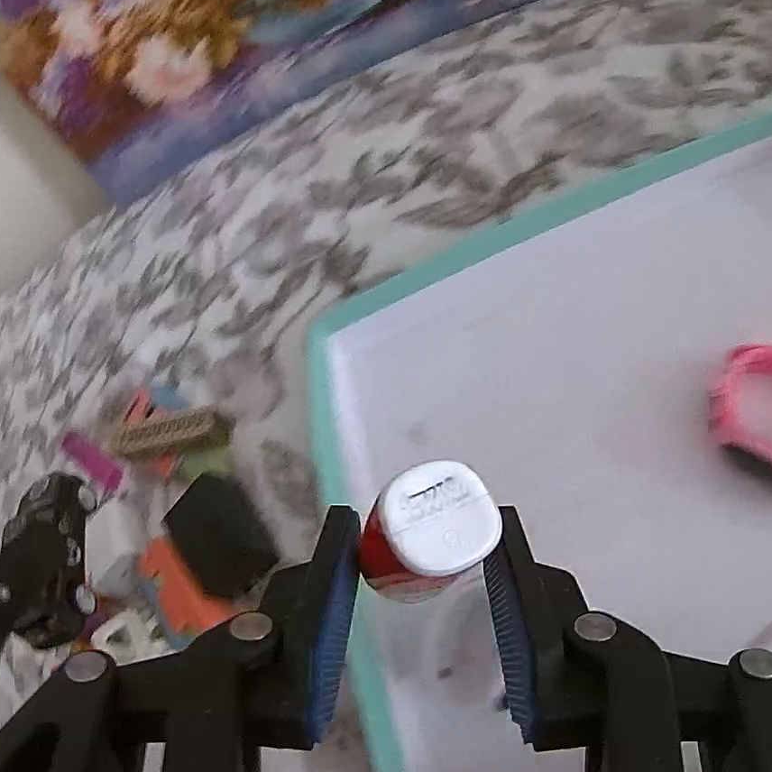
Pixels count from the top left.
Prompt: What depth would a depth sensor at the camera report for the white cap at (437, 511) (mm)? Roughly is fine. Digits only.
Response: 92

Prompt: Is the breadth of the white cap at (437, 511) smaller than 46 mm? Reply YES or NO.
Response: YES

